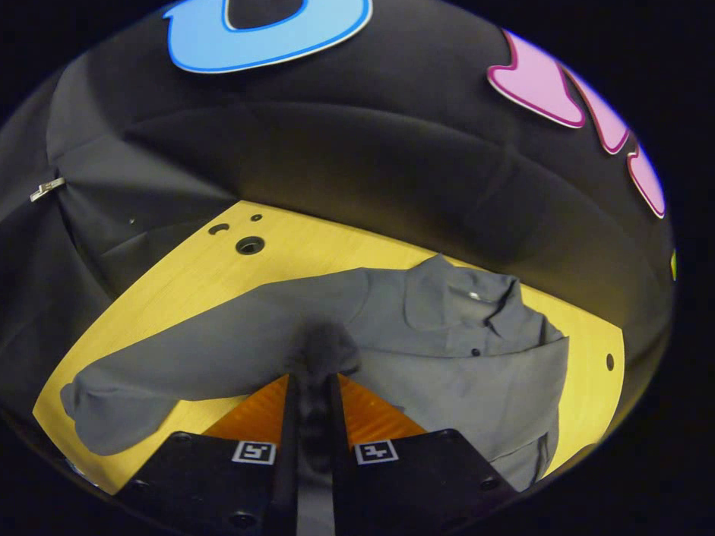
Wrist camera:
**Are the camera and the point at (254, 151) separated by more than 80 cm?**
No

**What's the range from the camera to the point at (199, 187)? Use a full sentence.**
From where the picture was taken, the point at (199, 187) is about 57.4 cm away.

**Looking at this photo, what's the depth of the point at (400, 267)? Use a full sentence.**
Looking through the camera, the point at (400, 267) is about 49.5 cm away.

**Need the camera-distance difference: the point at (140, 254) minus the point at (166, 156). Use a full sentence.**
Relative to the point at (166, 156), the point at (140, 254) is further back by 16.7 cm.

**Could you work out the distance between the point at (327, 156) and the point at (166, 156)? Use a full sentence.**
The point at (327, 156) and the point at (166, 156) sit about 48.9 cm from each other.

**Find the depth of the point at (196, 105). Use a full sentence.**
The scene depth at the point at (196, 105) is 26.7 cm.

**Say the depth of the point at (327, 156). Use a full sentence.**
The point at (327, 156) sits 34.6 cm from the camera.

